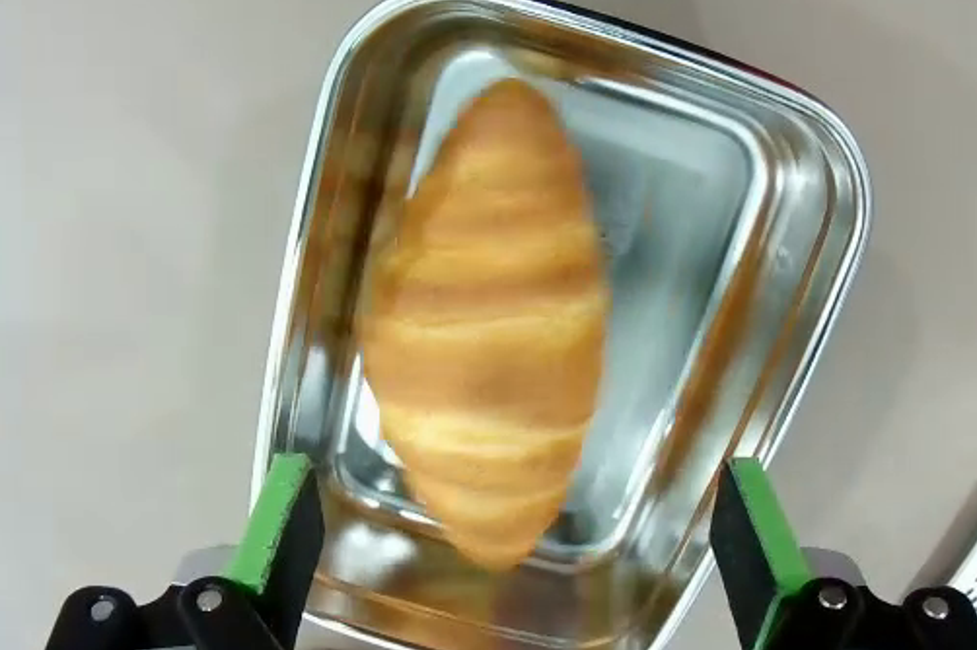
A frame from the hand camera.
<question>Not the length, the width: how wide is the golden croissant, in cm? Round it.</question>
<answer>6 centimetres.</answer>
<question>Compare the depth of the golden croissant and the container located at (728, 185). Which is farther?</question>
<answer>The container.</answer>
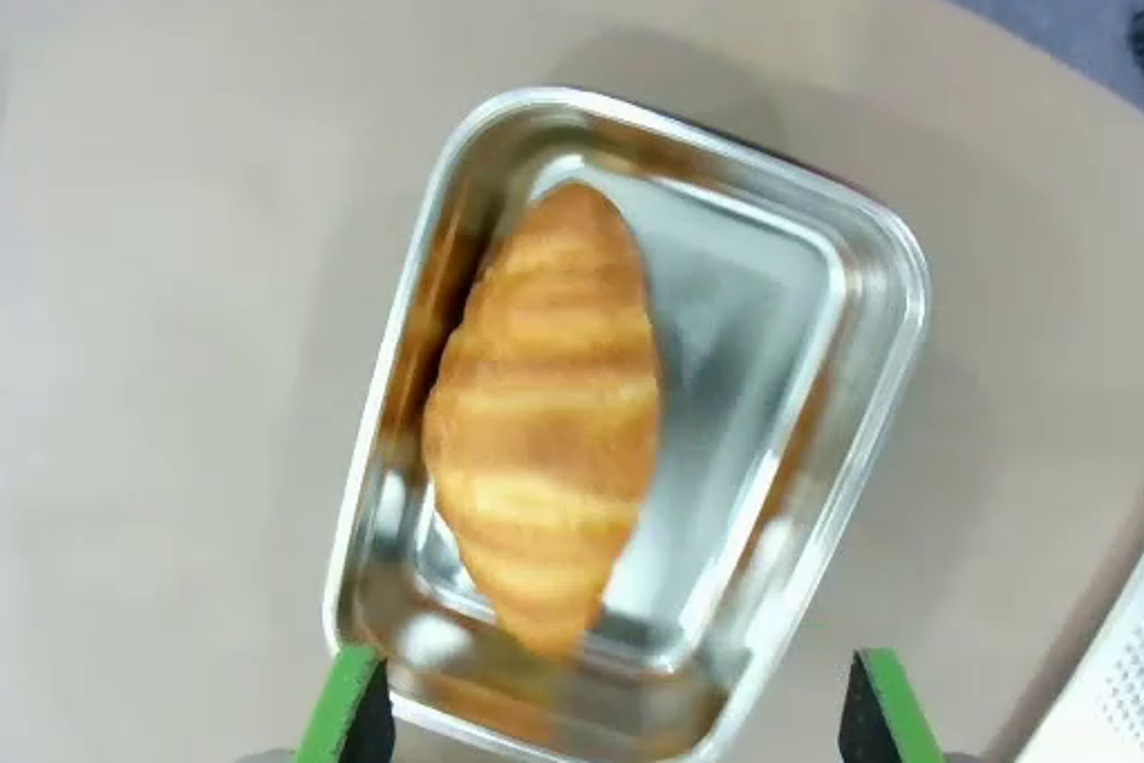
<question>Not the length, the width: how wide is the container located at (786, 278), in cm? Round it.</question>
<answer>13 centimetres.</answer>
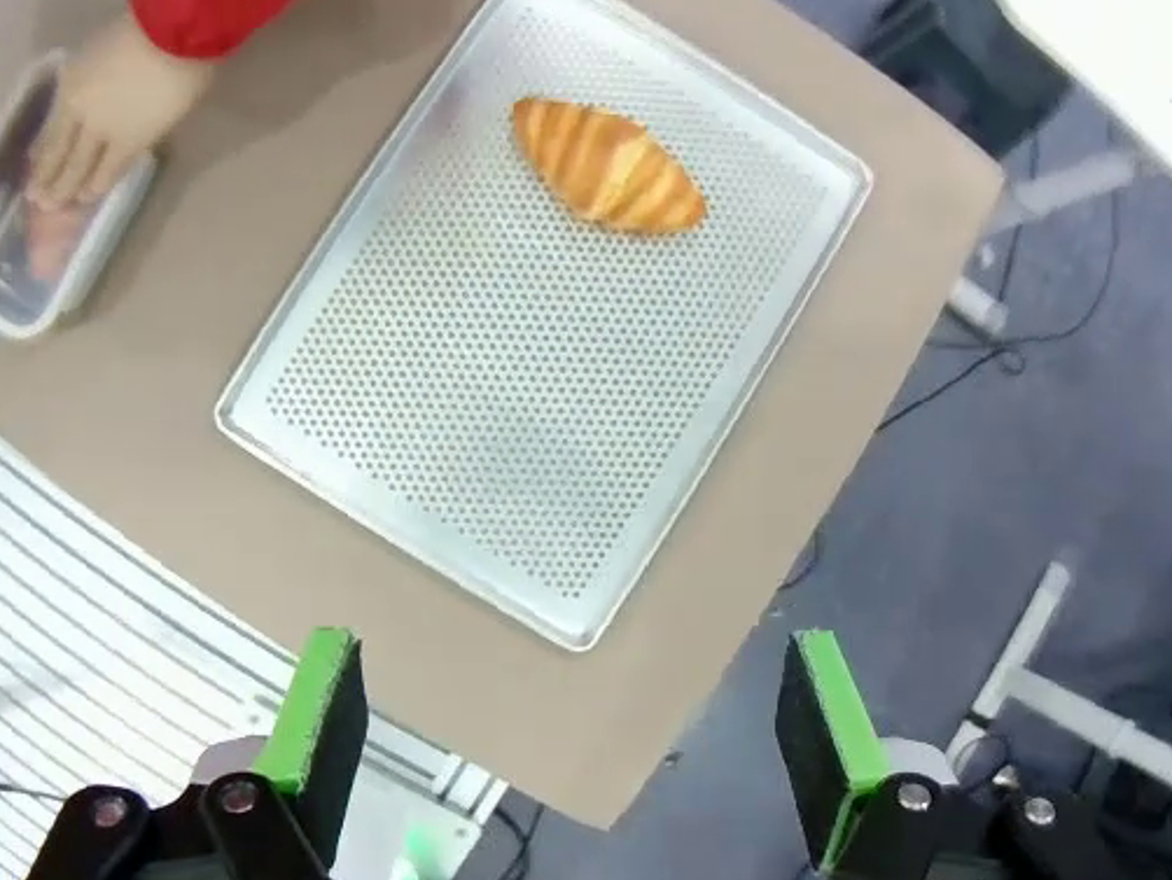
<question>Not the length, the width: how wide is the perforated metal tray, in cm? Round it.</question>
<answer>31 centimetres.</answer>
